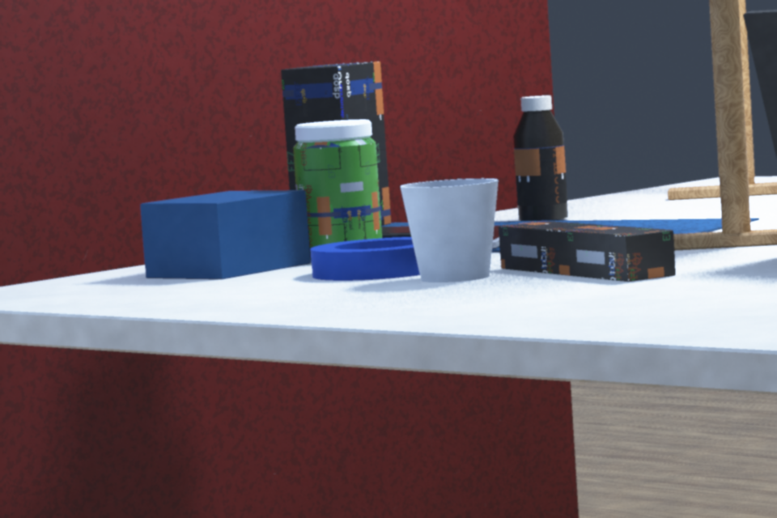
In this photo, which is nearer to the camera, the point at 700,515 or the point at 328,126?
the point at 328,126

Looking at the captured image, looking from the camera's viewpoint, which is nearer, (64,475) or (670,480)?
(64,475)

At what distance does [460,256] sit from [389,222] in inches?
23.19

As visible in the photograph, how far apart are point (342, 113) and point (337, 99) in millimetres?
15

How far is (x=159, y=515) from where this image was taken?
283.1 centimetres

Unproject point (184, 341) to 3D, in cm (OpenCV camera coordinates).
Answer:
(-15.3, 6.2, 198.6)

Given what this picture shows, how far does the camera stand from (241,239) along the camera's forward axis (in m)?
2.29

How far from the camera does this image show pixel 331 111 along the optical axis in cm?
261.6

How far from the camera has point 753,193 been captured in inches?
109.56

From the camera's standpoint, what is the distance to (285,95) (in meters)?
2.64

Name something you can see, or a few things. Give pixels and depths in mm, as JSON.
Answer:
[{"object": "box", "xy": [588, 250], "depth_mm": 2085}, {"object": "jar", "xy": [338, 180], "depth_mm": 2345}]

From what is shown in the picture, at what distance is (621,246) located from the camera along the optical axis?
6.704 ft

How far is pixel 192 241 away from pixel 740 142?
0.48 meters

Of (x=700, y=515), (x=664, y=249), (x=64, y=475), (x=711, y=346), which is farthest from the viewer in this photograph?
(x=700, y=515)

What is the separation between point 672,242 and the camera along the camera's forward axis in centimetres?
205.8

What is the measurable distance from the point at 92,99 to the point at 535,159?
1.573 feet

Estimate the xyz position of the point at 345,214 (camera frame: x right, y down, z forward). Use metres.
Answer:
(-0.039, -0.040, 2.348)

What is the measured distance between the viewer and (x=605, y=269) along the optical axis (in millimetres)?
2067
